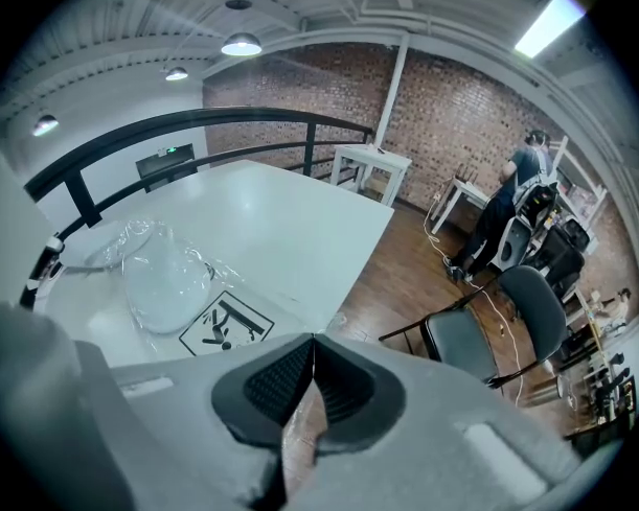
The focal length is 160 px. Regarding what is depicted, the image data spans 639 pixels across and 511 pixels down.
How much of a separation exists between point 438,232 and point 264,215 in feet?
8.028

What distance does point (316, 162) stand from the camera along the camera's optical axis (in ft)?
4.330

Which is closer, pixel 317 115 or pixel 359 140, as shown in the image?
pixel 317 115

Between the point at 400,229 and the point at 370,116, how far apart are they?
1.741 meters

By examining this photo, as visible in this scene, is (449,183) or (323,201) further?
(449,183)

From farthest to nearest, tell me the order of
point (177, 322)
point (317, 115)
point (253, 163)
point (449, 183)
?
point (449, 183), point (317, 115), point (253, 163), point (177, 322)

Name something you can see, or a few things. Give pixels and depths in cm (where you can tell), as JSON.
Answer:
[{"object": "bag", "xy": [152, 263]}, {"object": "black pictogram label", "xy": [227, 326], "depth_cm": 14.2}]

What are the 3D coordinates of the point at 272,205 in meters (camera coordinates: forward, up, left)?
(0.314, 0.105, 0.098)

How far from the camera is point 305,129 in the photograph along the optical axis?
96.03 inches

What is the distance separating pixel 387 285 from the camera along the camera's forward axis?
1.208 m

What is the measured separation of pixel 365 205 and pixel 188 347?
409mm

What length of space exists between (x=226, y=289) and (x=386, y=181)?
2562mm

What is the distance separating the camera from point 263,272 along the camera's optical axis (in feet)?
0.646

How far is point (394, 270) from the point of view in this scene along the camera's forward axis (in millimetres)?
1337

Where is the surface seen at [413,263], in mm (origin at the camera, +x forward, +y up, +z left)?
(1423, -80, -923)

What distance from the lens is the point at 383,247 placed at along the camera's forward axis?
1.531 metres

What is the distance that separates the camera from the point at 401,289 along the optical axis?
3.917 ft

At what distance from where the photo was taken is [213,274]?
0.183 m
